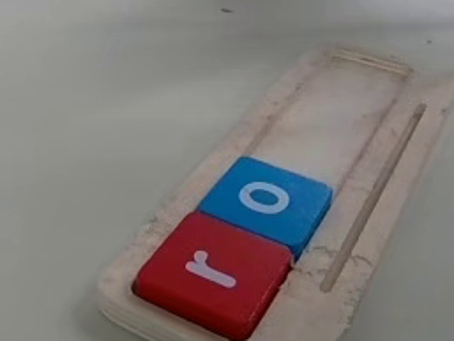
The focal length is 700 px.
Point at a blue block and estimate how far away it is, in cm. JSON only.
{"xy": [271, 202], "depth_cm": 18.8}
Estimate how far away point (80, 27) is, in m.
0.300
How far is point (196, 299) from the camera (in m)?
0.159
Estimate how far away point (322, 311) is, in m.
0.163
